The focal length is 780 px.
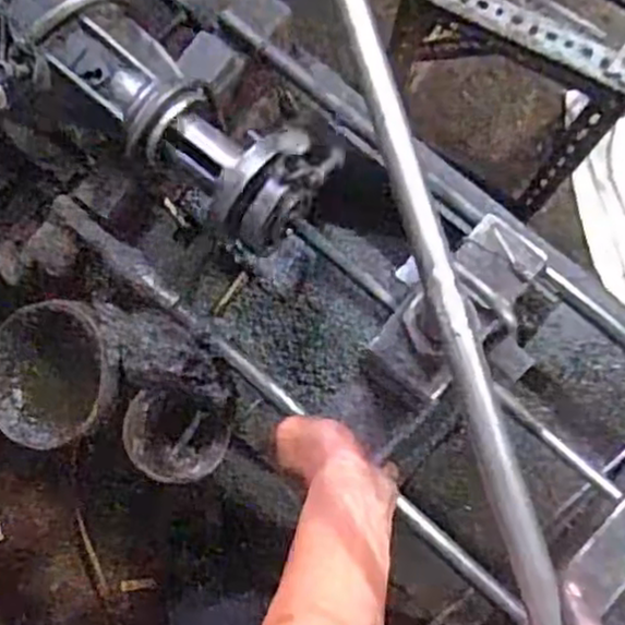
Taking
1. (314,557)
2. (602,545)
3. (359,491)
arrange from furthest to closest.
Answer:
(602,545)
(359,491)
(314,557)

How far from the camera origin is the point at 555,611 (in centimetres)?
36.5

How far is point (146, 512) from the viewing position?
4.507 ft

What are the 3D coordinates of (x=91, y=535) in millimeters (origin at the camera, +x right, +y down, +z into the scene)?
(-387, 389, 1335)

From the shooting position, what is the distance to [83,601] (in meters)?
1.308

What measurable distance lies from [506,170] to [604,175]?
166 mm

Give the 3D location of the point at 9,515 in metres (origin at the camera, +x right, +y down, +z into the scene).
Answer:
(-0.561, 0.375, 1.405)

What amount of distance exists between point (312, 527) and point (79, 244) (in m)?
0.321

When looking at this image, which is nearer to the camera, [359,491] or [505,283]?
[359,491]

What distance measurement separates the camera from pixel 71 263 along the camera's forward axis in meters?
0.653

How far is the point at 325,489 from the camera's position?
0.506 m

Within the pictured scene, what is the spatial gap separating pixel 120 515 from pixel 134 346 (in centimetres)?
82.0

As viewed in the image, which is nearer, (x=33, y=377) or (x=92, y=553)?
(x=33, y=377)

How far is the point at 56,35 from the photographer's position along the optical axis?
22.49 inches

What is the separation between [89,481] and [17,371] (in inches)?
28.36

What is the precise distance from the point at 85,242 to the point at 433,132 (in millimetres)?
863

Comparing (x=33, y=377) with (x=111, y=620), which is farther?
(x=111, y=620)

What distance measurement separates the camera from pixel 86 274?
64.7cm

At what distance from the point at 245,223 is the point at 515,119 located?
0.937 m

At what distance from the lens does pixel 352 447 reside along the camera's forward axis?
54.4 cm

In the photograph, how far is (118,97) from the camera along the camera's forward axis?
0.583m

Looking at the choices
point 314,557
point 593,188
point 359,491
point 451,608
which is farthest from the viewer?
point 593,188

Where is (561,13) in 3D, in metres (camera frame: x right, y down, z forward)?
(0.388, -0.467, 1.254)
